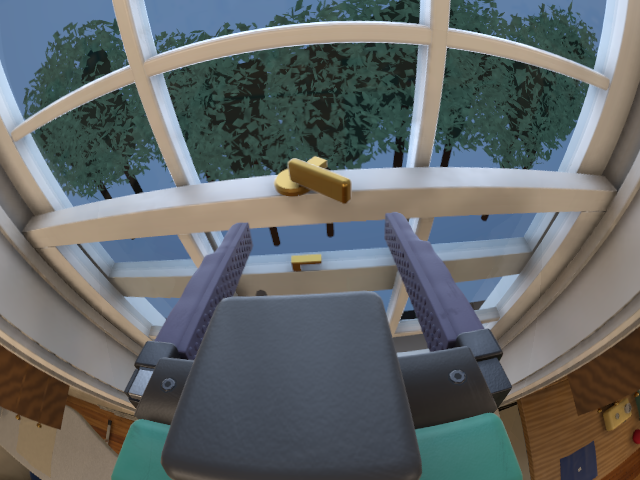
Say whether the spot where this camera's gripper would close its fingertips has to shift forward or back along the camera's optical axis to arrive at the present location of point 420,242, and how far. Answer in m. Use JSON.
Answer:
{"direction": "back", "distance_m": 0.041}

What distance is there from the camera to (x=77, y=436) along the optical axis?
1.885ft

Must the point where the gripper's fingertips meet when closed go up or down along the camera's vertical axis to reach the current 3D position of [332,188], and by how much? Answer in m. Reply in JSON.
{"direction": "up", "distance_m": 0.029}

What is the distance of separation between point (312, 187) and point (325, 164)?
0.144 ft

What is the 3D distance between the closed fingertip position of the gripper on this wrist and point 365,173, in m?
0.09

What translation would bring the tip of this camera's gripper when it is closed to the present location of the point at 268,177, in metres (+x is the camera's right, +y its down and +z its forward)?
(-0.044, -0.049, 0.073)

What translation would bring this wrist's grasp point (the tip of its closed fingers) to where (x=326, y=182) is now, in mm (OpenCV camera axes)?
(6, -33, 22)

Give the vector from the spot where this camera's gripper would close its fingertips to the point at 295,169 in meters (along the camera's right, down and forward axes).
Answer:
(-0.016, -0.046, 0.035)

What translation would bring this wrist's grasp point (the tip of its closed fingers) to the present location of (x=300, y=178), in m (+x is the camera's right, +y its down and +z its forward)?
(-0.013, -0.040, 0.038)

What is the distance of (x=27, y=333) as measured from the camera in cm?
22.7

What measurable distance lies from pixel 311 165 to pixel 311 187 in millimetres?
16

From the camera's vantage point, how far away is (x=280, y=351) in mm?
39

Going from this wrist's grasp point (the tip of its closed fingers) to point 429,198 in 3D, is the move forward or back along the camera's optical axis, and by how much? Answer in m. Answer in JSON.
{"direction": "forward", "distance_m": 0.058}

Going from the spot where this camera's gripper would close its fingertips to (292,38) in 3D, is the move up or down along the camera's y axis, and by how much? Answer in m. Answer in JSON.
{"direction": "up", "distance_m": 0.136}

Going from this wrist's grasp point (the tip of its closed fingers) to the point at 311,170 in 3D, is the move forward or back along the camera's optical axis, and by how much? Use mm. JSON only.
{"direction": "forward", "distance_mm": 27}

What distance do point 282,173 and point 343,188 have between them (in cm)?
6.8

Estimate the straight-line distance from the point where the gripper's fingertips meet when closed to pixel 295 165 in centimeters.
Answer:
6.2

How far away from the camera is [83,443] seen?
0.56 metres

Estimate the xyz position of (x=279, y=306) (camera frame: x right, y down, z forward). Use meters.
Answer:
(-0.007, 0.012, 0.048)

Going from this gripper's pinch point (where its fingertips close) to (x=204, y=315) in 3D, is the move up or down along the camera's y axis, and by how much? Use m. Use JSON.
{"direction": "down", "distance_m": 0.034}
